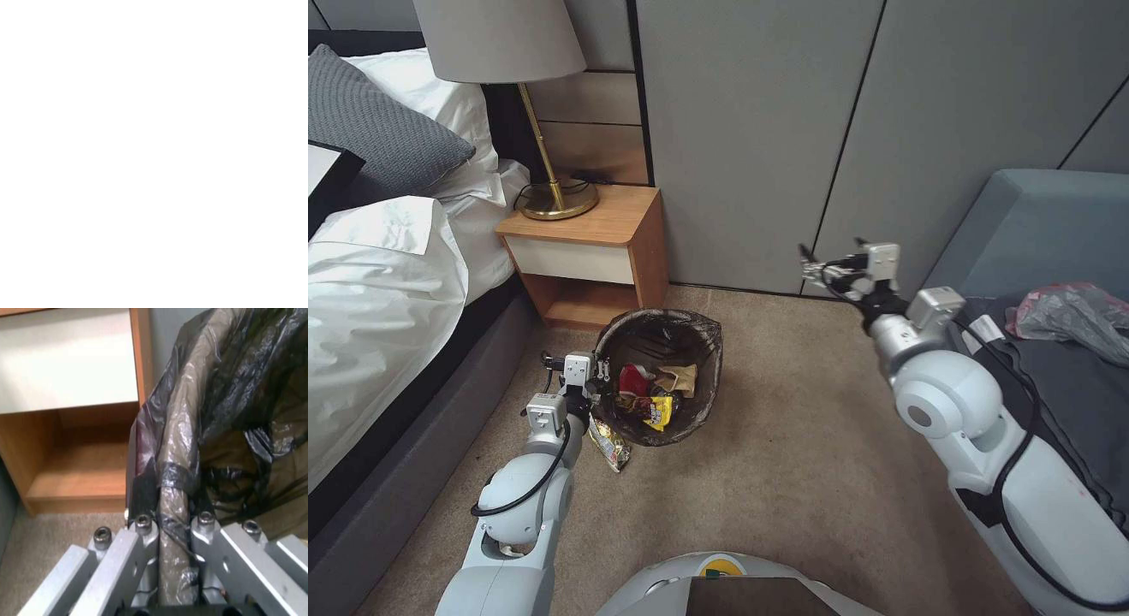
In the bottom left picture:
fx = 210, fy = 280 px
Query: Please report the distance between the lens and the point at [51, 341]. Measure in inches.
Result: roughly 15 inches
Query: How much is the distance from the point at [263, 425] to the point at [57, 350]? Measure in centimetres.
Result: roughly 35 centimetres
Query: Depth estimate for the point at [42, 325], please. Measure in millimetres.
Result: roughly 357 millimetres
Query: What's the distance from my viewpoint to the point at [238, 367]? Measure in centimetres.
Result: roughly 15 centimetres
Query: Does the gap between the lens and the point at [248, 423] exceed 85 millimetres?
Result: yes
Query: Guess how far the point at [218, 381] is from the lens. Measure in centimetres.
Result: roughly 15 centimetres
